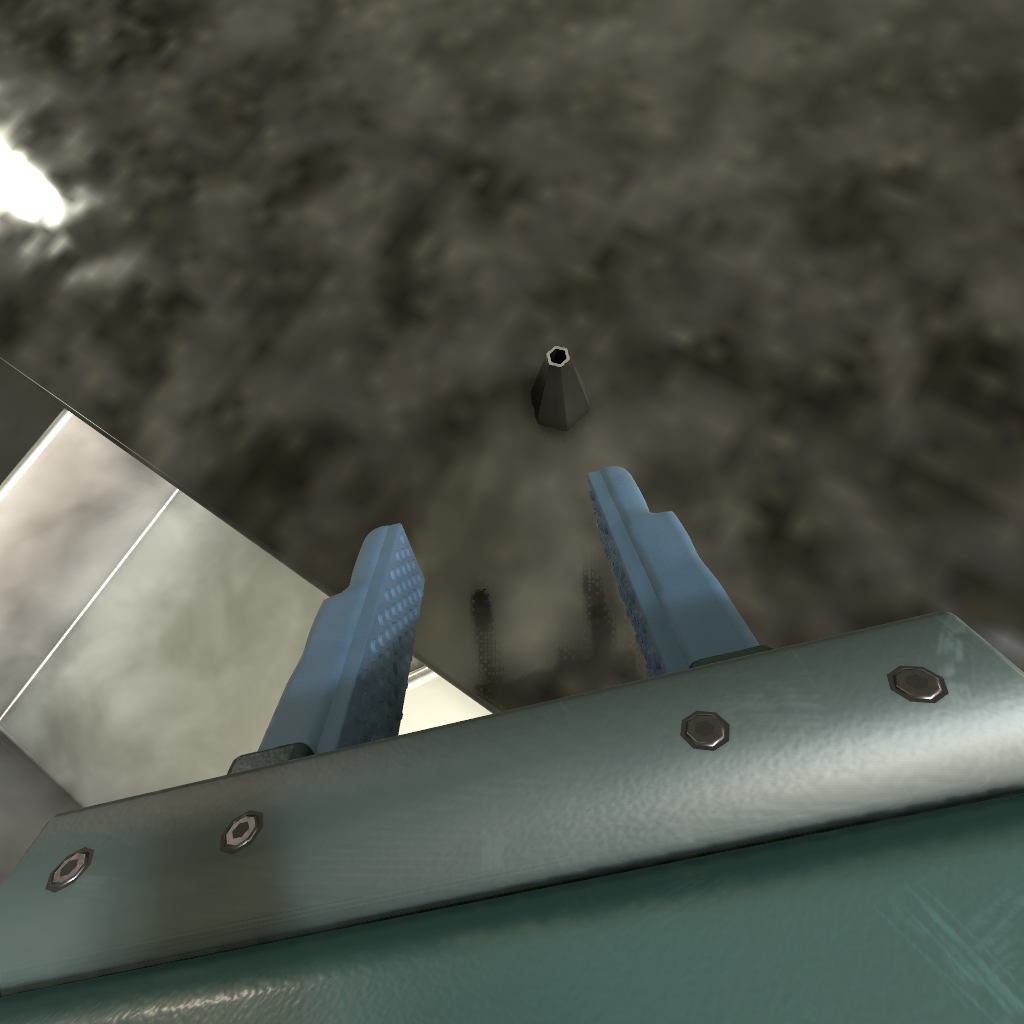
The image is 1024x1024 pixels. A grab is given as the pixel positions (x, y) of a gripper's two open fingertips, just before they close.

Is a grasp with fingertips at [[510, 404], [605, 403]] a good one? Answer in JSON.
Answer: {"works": true}

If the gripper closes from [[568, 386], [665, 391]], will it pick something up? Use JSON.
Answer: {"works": false, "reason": "finger_hits_object"}

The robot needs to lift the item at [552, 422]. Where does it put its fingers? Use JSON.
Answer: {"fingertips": [[505, 405], [610, 398]]}

